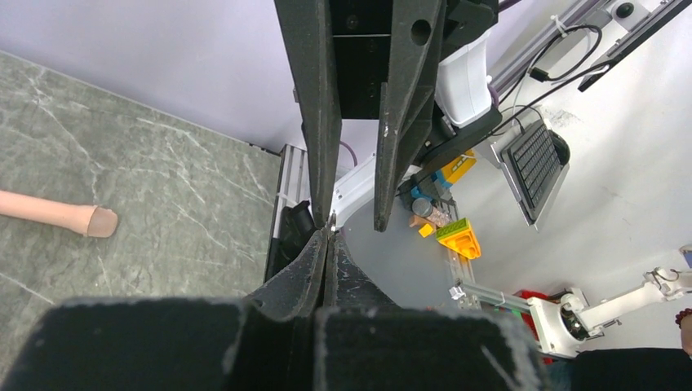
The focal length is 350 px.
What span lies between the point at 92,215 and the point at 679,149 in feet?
5.281

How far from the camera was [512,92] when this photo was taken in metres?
0.715

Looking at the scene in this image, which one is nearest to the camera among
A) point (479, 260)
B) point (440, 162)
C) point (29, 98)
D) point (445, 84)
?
point (445, 84)

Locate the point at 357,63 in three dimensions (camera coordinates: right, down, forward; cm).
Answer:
(0.6, -6.8, 17.8)

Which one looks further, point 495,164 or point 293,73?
point 495,164

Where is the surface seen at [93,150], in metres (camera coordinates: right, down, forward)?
(-0.453, -0.086, 0.628)

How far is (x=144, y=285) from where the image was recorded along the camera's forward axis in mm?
552

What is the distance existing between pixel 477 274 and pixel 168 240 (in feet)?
5.335

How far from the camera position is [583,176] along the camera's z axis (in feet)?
4.092

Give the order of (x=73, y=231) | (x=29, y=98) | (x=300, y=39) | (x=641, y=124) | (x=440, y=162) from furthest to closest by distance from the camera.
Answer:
1. (x=641, y=124)
2. (x=29, y=98)
3. (x=73, y=231)
4. (x=440, y=162)
5. (x=300, y=39)

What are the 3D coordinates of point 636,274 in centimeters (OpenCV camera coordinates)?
(158.9, 41.8, 190.1)

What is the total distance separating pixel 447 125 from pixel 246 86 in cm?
47.4

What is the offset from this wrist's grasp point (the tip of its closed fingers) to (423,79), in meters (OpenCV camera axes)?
(0.042, -0.072, 0.013)

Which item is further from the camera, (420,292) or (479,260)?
(479,260)

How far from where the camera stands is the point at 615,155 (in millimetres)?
1162

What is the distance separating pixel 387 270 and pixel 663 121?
974 mm

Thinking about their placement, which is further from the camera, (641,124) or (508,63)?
(641,124)

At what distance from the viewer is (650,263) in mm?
1811

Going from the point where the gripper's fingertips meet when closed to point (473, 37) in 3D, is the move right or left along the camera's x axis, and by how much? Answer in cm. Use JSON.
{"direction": "right", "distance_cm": 10.1}

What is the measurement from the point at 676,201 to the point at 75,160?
1.943 m

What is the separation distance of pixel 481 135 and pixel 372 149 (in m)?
0.451

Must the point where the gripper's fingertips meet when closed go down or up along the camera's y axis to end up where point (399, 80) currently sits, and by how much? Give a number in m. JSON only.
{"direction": "up", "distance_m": 0.064}

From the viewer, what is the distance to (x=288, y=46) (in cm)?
14.4

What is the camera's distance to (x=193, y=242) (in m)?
0.631

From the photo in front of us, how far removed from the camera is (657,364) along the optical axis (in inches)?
34.35

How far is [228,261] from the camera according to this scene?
2.118 ft

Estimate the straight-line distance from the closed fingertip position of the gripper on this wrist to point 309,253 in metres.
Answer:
0.036
